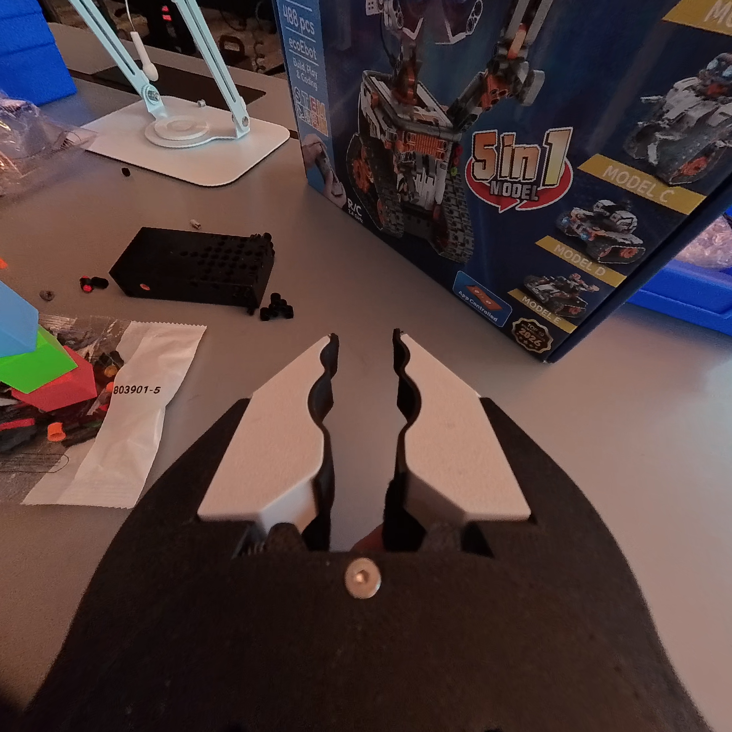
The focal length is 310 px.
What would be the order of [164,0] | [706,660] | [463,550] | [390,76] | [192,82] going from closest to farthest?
[463,550] < [706,660] < [390,76] < [192,82] < [164,0]

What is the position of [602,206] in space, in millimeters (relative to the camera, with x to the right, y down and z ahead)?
(113, -76, 146)

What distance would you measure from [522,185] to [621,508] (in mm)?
195

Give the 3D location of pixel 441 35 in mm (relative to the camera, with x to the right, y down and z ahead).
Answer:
(39, -168, 156)

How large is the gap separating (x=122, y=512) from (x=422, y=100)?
29.0 centimetres

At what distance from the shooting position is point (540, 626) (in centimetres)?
4.5

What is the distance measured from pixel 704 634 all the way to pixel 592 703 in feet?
0.664

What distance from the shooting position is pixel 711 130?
109 millimetres

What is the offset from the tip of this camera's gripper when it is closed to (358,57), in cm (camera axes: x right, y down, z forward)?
(-0.5, -18.8, 4.9)

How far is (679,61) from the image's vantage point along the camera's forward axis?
0.106 meters

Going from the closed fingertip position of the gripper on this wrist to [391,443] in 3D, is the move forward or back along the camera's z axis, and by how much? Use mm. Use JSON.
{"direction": "forward", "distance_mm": 43}

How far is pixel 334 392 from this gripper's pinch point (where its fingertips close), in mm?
72

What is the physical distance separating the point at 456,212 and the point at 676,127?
113 mm

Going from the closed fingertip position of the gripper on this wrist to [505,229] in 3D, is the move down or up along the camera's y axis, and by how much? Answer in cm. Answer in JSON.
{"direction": "up", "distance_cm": 7.0}

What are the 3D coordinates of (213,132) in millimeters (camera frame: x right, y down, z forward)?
(-190, -291, 383)

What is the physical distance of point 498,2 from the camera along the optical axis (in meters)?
0.132

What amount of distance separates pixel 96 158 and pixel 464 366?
46.3 cm

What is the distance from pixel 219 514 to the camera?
2.46 inches

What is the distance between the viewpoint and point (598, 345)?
249mm

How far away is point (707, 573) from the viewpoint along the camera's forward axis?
0.166 metres

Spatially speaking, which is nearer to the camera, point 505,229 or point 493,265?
point 505,229

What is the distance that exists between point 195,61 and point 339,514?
76.7 cm

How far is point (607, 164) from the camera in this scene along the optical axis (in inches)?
5.33

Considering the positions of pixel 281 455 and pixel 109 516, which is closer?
pixel 281 455

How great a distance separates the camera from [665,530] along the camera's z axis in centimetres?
17.7

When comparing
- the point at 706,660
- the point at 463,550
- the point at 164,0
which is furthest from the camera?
the point at 164,0

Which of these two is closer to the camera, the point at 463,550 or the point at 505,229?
the point at 463,550
